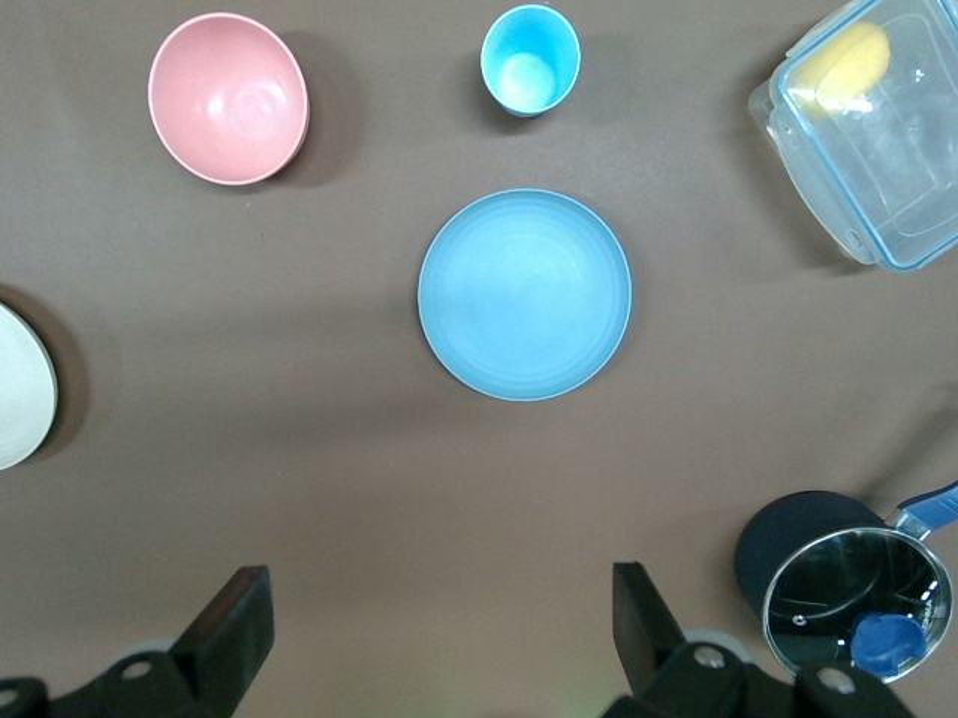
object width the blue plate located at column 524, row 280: 0.202m.
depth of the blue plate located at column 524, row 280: 0.559m.
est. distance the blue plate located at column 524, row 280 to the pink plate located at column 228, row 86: 0.323m.
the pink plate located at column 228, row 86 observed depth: 0.520m.
